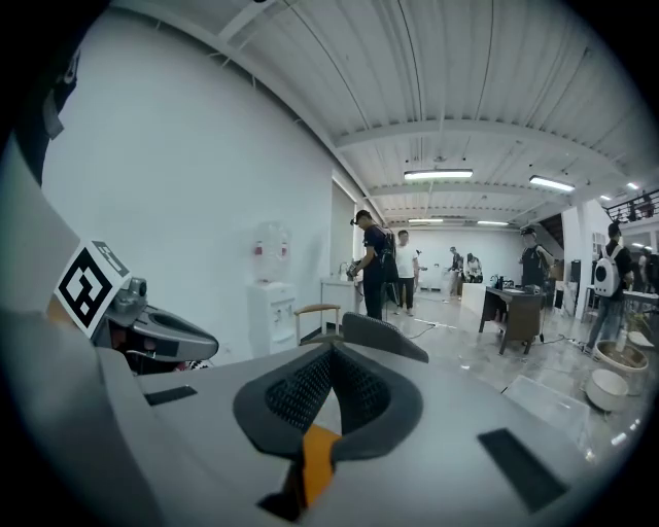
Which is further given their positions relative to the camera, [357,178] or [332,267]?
[357,178]

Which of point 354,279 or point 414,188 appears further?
point 414,188

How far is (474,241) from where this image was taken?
4.411 meters

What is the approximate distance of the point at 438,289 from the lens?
5.033 m

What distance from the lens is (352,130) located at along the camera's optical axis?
77.93 inches

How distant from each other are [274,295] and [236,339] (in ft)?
1.703

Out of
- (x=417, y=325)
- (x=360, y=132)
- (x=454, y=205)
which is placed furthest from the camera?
(x=454, y=205)

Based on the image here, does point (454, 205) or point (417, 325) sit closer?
point (417, 325)

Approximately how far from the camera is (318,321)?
7.339 feet

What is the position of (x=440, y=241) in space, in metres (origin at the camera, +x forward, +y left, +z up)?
(5.022, -3.933, 0.862)

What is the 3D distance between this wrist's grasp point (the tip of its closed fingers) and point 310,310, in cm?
117.3

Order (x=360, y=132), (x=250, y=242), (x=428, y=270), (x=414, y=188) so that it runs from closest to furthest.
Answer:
(x=250, y=242)
(x=360, y=132)
(x=414, y=188)
(x=428, y=270)

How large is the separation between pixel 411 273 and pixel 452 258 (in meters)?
3.108

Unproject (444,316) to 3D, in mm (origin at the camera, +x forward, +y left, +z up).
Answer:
(2997, -2524, -1166)

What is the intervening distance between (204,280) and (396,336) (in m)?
1.191

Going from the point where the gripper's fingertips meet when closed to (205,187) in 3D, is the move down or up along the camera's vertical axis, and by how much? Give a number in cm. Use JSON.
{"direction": "up", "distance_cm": 59.7}

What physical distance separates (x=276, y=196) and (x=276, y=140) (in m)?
0.654

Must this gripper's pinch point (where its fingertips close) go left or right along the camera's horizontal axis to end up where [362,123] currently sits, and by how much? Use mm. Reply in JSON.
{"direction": "right", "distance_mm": 456}

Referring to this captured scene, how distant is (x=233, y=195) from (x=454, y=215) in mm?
6438

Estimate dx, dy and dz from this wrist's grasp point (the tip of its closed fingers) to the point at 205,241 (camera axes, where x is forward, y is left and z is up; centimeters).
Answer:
(79.6, 87.2, 21.6)

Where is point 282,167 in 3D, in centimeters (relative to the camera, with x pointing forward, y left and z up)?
(151.0, 54.6, 107.3)

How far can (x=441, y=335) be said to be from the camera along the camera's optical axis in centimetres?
214.6

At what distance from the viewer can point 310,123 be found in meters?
1.630

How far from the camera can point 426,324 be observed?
2626 millimetres

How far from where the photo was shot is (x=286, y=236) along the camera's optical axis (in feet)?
4.089

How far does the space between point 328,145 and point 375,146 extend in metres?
0.882

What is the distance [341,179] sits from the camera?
2880 millimetres
